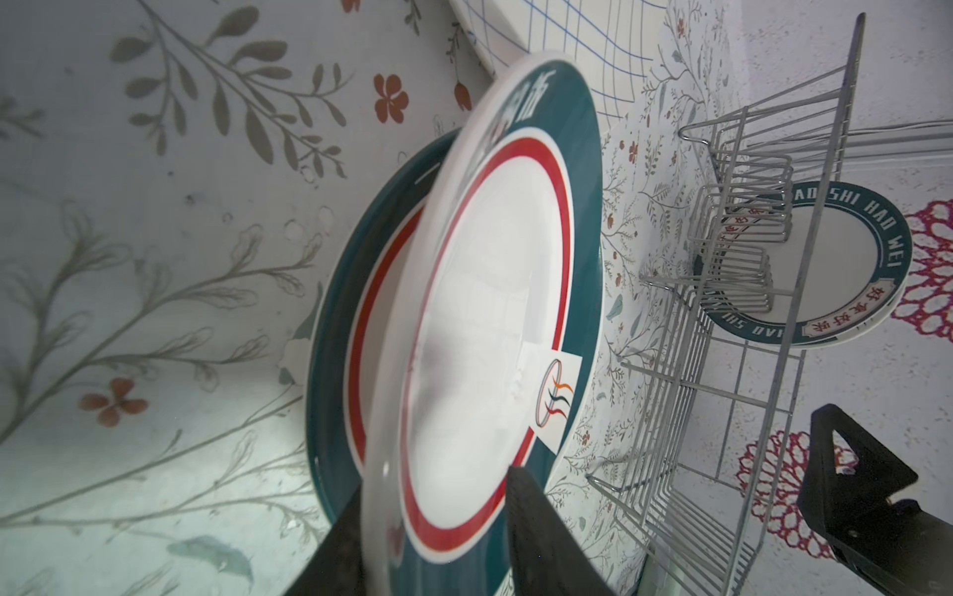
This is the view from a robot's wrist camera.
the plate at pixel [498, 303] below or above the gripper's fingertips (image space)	above
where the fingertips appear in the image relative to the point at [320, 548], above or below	above
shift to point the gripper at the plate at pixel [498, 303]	1.9cm to the right and 1.9cm up
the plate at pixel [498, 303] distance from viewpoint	14.7cm
